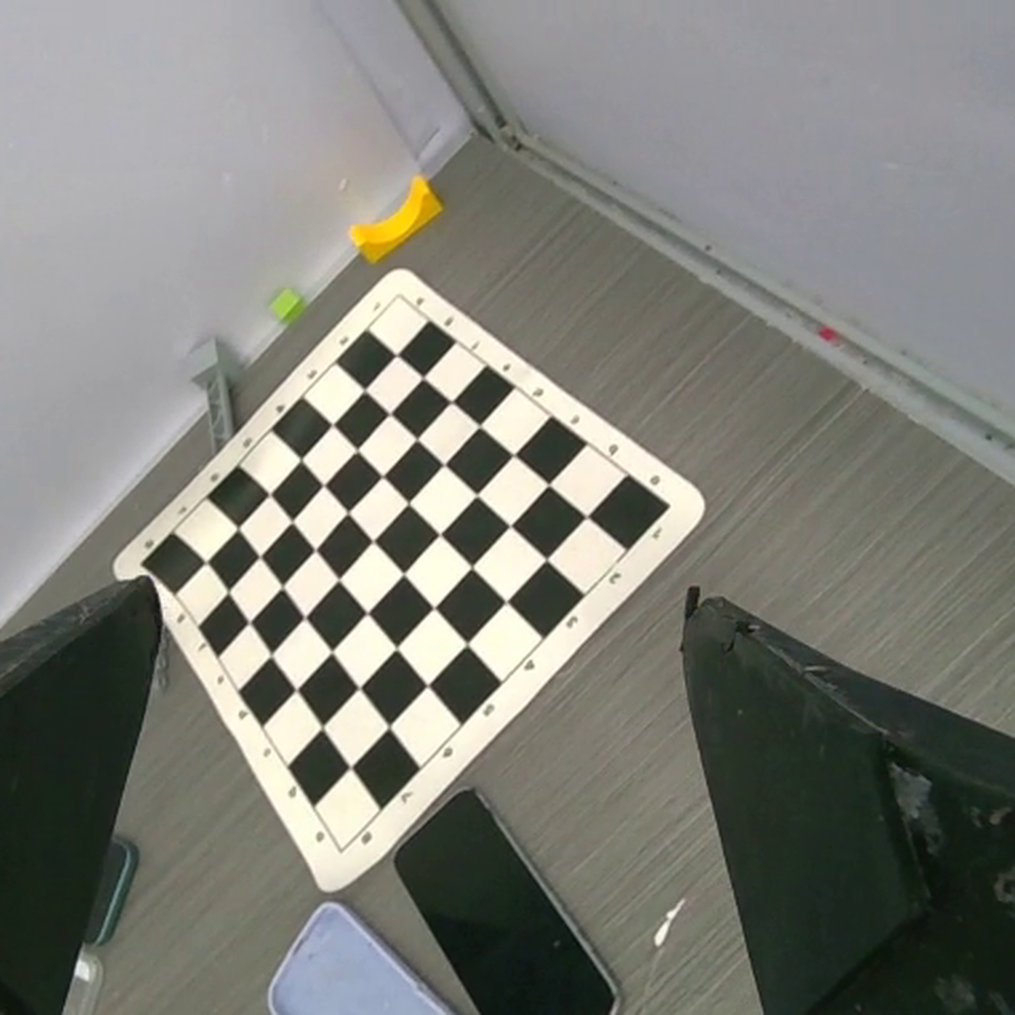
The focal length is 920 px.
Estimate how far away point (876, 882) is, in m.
0.085
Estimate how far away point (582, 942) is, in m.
0.480
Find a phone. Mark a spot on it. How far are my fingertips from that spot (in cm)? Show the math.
Where the fingertips would meet: at (413, 614), depth ~ 14.9 cm
Phone: at (529, 971), depth ~ 48.6 cm
Ahead = object depth - fingertip depth = 48.6 - 14.9 = 33.7 cm
Right of the fingertips ~ 5.5 cm
Down from the fingertips ~ 23.0 cm
Total distance = sqrt(ahead**2 + right**2 + down**2) = sqrt(33.7**2 + 5.5**2 + 23.0**2) = 41.2 cm
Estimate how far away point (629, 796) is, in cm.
50.1
